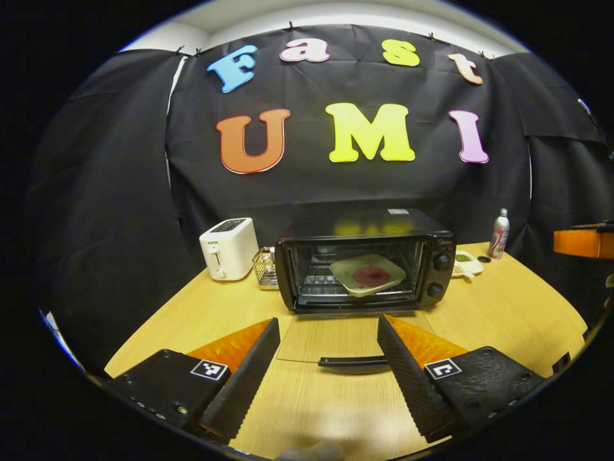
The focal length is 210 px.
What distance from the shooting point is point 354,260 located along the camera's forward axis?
1.540 ft

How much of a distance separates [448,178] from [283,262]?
2.320 ft

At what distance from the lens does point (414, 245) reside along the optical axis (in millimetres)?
352

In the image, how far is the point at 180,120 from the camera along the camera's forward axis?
2.220ft

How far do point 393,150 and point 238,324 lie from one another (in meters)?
0.780

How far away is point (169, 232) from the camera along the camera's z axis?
739 millimetres

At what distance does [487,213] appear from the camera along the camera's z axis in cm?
62.3

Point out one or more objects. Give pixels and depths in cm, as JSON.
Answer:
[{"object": "food plate", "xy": [367, 274], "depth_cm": 40.7}, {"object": "door handle", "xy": [352, 361], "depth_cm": 23.5}]

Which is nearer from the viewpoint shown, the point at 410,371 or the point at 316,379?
the point at 410,371

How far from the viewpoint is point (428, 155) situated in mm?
625

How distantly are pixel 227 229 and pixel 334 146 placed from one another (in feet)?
1.582

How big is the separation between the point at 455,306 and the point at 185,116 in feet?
4.011

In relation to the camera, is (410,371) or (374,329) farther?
(374,329)

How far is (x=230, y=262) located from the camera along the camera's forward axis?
521 mm

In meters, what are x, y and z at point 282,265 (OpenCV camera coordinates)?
(-0.044, 0.069, 0.352)

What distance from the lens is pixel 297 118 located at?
66.2 cm

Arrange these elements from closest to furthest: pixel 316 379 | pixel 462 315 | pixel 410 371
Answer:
pixel 410 371 < pixel 316 379 < pixel 462 315

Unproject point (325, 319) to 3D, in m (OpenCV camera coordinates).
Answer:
(0.032, 0.200, 0.372)
